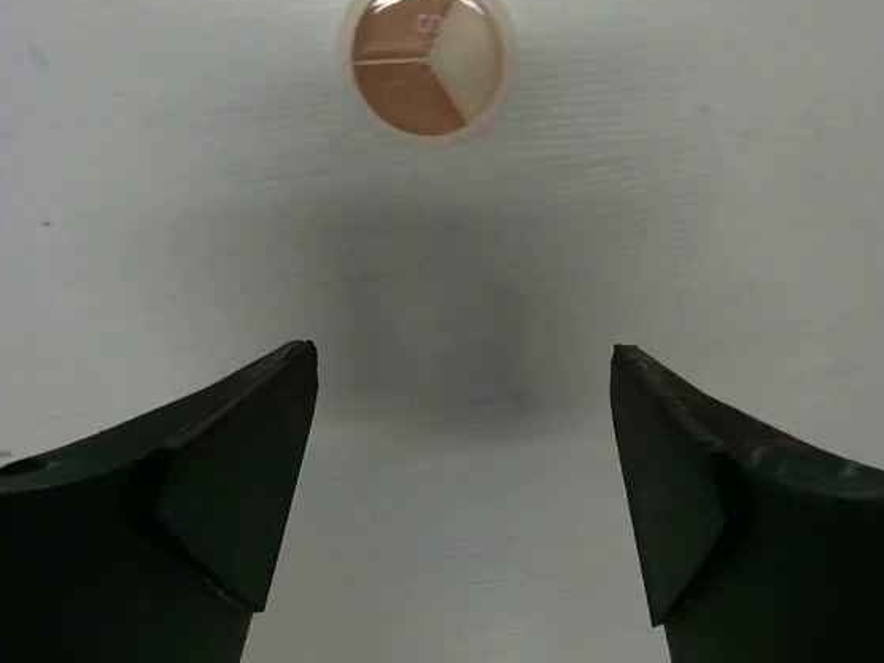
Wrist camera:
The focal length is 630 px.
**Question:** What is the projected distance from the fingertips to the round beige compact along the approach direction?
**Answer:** 8.0 cm

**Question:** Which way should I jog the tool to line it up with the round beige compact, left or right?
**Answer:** left

